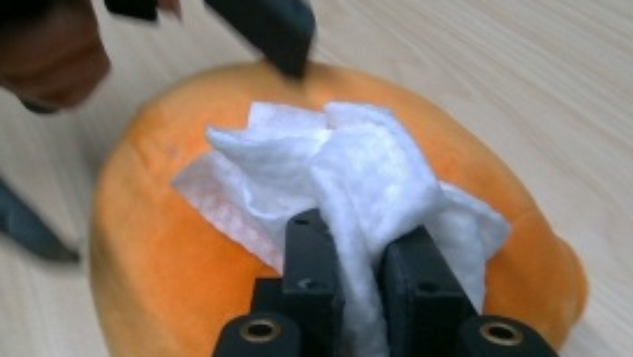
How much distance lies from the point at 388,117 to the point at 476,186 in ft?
0.100

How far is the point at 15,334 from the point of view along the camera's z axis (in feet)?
0.671

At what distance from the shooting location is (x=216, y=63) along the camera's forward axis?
314 mm

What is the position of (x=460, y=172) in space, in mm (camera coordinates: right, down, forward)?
(34, -1, 121)

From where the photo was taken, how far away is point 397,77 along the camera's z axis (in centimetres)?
28.4

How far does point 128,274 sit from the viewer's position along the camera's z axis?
0.112 meters

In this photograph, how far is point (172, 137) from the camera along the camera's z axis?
0.126m

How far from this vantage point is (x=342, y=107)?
11.5 centimetres

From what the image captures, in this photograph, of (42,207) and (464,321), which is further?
(42,207)

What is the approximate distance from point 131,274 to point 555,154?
0.198 m

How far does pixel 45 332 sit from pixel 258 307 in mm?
168

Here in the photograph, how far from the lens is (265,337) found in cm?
6.5

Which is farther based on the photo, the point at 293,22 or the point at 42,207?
the point at 42,207

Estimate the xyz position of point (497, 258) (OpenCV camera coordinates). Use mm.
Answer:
(41, 18, 113)

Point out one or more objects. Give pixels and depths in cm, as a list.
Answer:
- crumpled white wipe [355, 184]: 9.5 cm

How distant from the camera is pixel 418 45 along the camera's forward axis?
30.1 cm

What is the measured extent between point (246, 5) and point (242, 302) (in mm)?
83

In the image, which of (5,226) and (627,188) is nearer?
(5,226)
